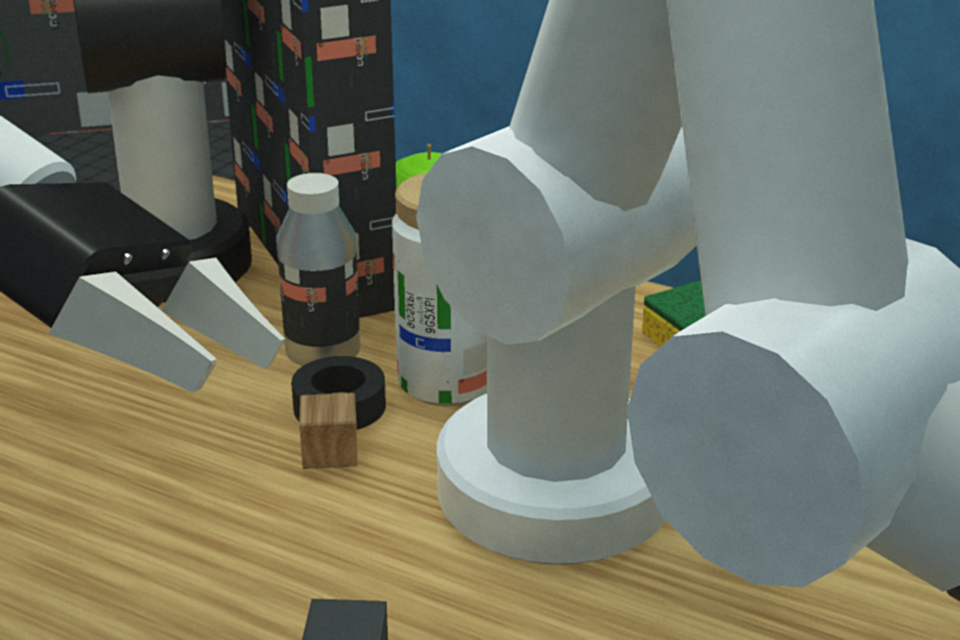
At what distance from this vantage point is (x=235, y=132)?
104.3 cm

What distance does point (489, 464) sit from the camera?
2.418 ft

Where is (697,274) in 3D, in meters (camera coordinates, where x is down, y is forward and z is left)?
(-0.043, 1.348, -0.204)

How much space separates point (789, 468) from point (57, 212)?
31.0 cm

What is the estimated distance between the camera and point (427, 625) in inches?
26.86

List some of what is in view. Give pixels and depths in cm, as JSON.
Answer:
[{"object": "bottle", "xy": [317, 273], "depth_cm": 85.5}]

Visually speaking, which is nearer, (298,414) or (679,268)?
(298,414)

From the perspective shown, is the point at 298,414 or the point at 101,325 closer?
the point at 101,325

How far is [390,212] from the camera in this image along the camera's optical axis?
91.5cm

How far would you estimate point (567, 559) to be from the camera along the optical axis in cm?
71.5

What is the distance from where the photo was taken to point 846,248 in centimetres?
49.0

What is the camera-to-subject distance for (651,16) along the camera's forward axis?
0.577m

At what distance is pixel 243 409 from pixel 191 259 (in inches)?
5.74

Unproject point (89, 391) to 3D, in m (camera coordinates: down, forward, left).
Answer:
(0.043, 0.864, 0.235)

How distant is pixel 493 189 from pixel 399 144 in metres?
0.824

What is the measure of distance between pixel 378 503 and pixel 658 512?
14.9 cm

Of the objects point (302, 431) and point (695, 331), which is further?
point (302, 431)

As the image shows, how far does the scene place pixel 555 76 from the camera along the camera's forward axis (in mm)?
613
